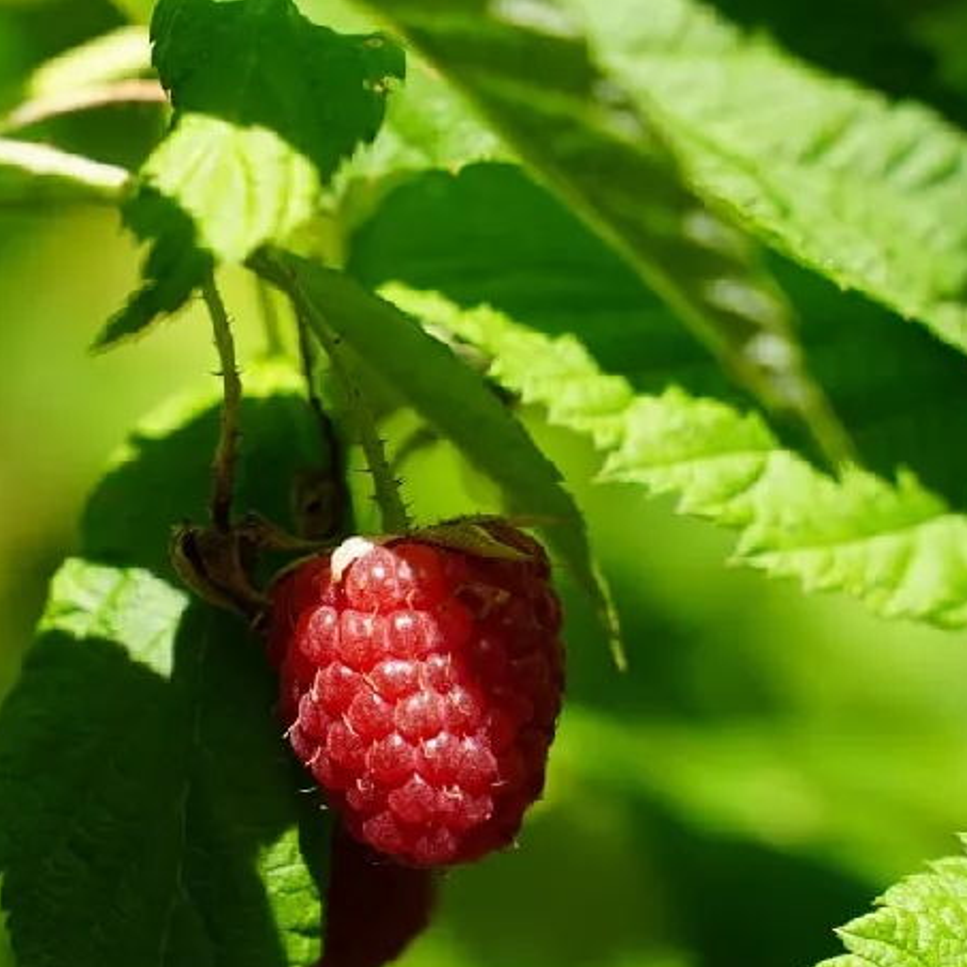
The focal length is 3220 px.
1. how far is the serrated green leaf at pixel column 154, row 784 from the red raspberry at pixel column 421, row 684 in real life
1.7 centimeters
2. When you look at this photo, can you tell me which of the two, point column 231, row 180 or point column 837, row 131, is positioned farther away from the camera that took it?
point column 837, row 131
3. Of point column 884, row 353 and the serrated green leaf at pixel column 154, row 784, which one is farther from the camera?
point column 884, row 353
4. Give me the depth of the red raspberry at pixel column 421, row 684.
18.8 centimeters
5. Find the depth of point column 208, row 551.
19.5 centimeters
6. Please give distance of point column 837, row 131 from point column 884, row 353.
1.7 centimeters
